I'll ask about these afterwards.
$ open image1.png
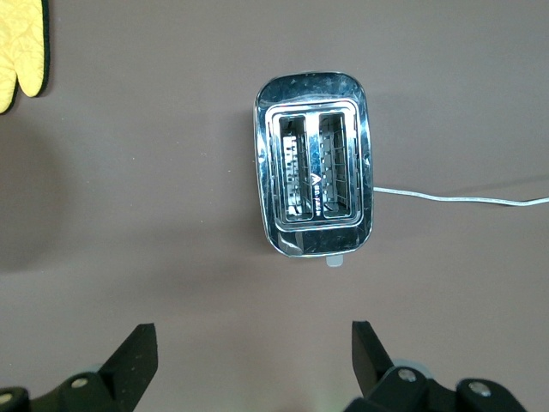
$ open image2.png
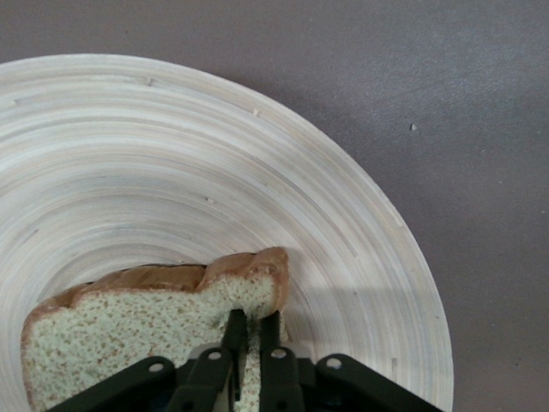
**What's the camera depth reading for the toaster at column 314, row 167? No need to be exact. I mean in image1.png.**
0.45 m

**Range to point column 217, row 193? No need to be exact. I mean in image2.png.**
0.15 m

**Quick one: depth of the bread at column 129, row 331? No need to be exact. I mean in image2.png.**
0.15 m

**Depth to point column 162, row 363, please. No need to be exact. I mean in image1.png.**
0.67 m

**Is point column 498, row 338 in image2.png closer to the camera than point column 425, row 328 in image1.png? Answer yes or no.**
yes

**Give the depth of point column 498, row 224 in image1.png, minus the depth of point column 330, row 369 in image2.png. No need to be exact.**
0.53 m

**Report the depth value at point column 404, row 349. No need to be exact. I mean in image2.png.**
0.14 m

